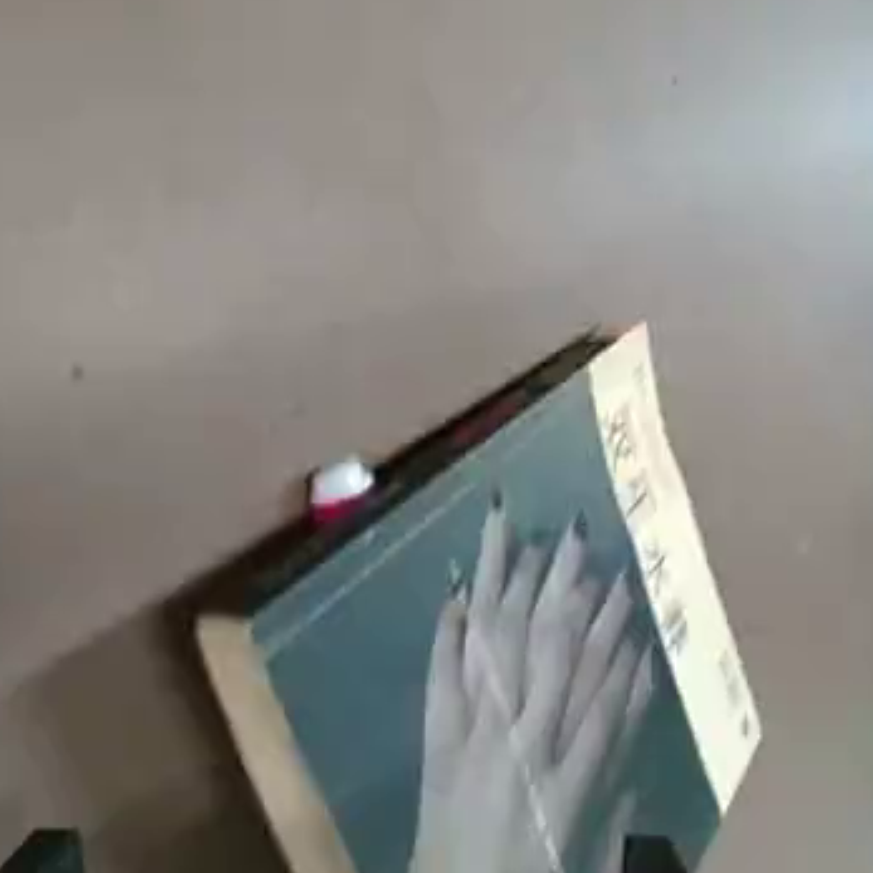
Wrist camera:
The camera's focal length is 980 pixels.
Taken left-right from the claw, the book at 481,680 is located 24 mm to the right.
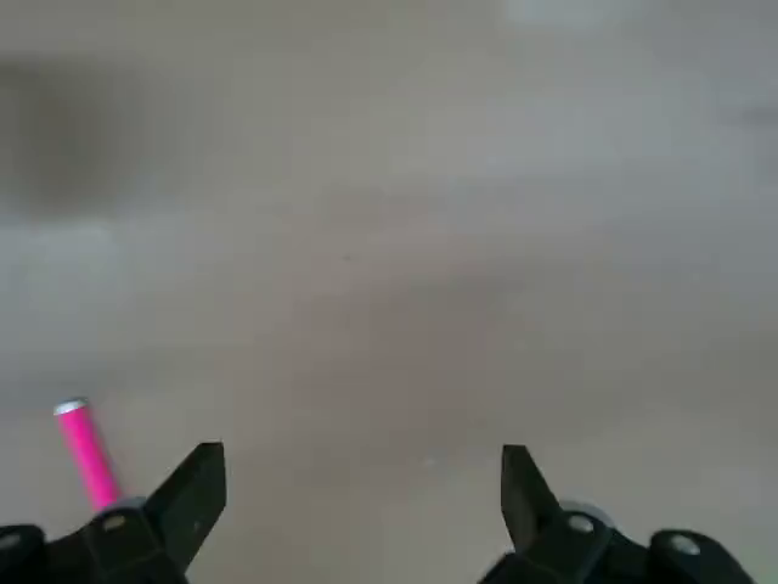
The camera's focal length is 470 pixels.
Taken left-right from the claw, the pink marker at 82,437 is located 250 mm to the left.
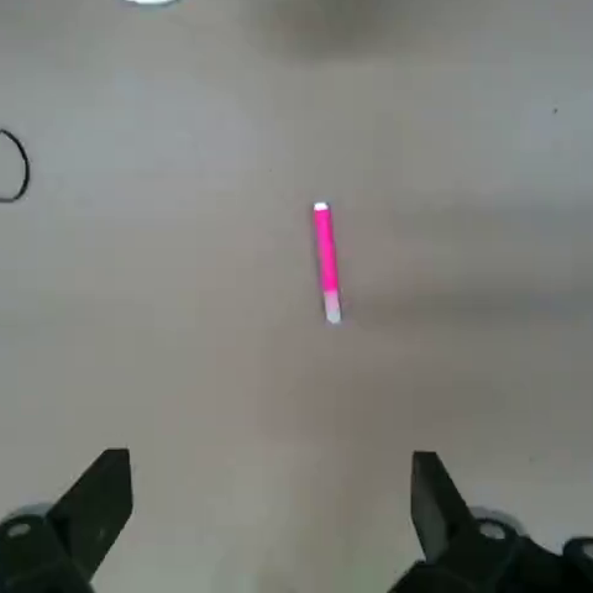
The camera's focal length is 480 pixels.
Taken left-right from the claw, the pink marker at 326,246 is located 31 mm to the right.
